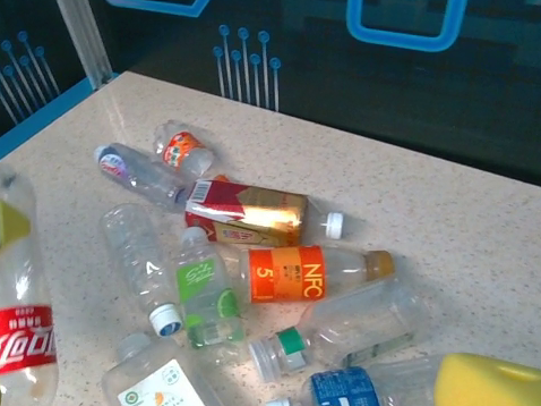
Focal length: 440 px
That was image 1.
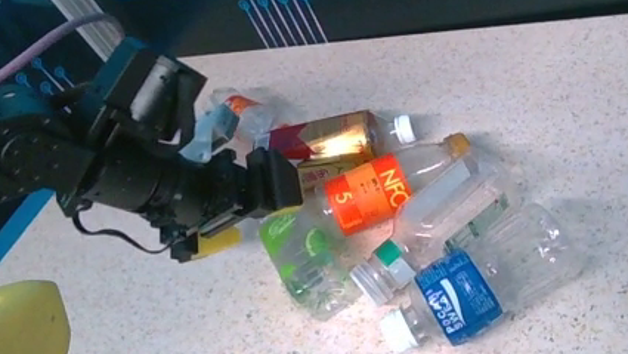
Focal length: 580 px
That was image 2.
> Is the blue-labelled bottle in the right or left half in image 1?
right
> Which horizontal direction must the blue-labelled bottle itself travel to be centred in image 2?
left
